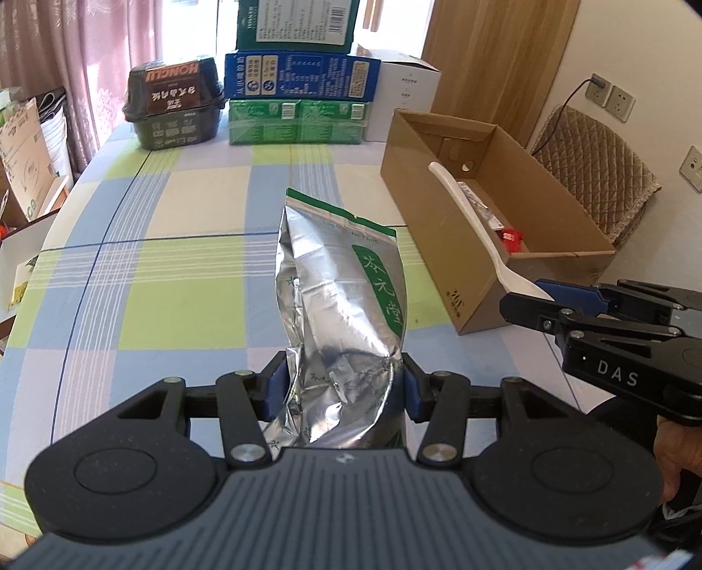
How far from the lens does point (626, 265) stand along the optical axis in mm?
656

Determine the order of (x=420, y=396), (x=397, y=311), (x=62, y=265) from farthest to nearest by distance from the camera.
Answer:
(x=62, y=265) > (x=397, y=311) > (x=420, y=396)

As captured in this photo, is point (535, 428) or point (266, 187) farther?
point (266, 187)

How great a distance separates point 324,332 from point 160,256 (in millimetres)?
337

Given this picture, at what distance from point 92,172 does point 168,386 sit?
2.055ft

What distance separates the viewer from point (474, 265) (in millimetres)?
319

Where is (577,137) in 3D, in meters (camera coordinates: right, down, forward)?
(0.665, -0.411, 0.698)

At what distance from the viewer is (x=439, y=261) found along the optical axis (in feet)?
1.279

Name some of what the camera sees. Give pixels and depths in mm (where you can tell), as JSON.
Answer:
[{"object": "spoon", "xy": [472, 219]}, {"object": "white box", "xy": [408, 87], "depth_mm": 557}, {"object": "dark noodle tub", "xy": [173, 105], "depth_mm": 465}, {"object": "silver foil tea bag", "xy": [339, 302], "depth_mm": 136}, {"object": "open cardboard box", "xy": [443, 232], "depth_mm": 374}, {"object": "quilted chair", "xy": [592, 175], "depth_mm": 671}]

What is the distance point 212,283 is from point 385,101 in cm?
47.7

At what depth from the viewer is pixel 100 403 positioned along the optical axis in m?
0.241

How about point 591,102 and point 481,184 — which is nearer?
point 481,184

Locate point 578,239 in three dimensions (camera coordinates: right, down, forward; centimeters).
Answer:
(32.9, -5.9, 37.6)

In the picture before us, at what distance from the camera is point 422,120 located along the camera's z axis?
0.482 metres

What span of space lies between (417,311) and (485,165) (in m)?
0.371

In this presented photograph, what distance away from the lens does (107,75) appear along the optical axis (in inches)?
38.68

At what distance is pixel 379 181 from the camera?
54.8 centimetres

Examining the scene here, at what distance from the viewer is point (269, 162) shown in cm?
54.0
